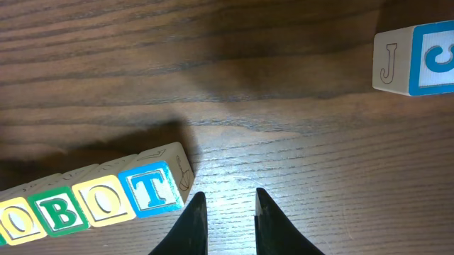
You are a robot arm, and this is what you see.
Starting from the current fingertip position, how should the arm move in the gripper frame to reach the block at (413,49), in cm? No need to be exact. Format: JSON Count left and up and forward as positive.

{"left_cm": -8, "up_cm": 6, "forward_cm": 3}

